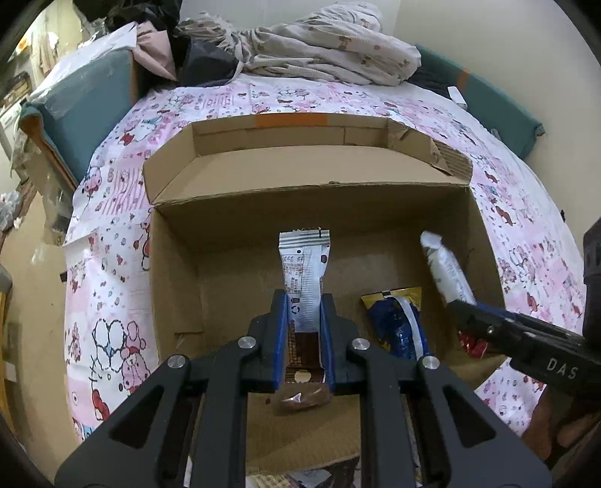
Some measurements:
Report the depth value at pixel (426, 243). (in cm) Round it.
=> Pixel (426, 243) sits about 16 cm away.
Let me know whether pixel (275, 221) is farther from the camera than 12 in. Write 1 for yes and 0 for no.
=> 0
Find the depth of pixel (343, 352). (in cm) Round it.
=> The camera is 8 cm from pixel (343, 352).
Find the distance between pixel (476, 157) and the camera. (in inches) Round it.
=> Approximately 20 in.
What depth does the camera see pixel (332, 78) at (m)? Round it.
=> About 0.68 m.
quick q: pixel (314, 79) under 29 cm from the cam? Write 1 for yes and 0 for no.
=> 0
